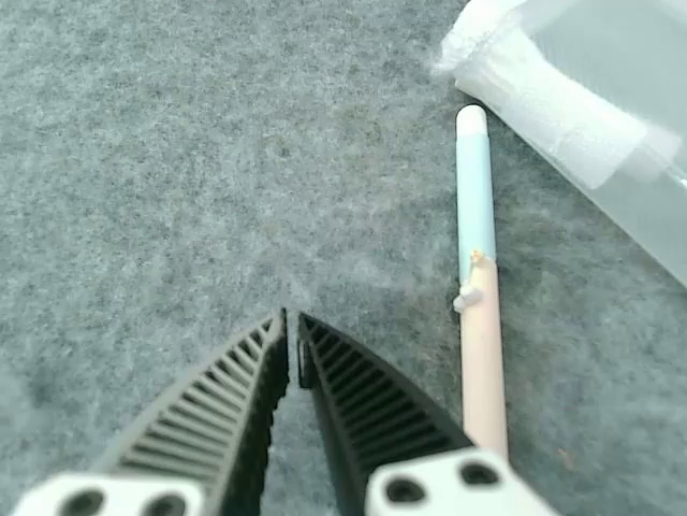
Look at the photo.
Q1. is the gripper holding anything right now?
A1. no, its jaws look empty.

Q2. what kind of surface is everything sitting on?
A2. it's a grey, felt-like surface.

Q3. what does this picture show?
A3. a black ridged gripper hovers near a slim pen-like stick in pale blue and pink, with a clear and white plastic-looking item in the top right corner.

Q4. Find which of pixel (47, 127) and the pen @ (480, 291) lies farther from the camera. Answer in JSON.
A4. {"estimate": "pixel (47, 127)"}

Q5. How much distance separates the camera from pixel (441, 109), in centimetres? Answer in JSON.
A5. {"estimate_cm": 18.8}

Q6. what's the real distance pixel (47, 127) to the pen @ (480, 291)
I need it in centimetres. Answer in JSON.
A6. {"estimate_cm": 16.8}

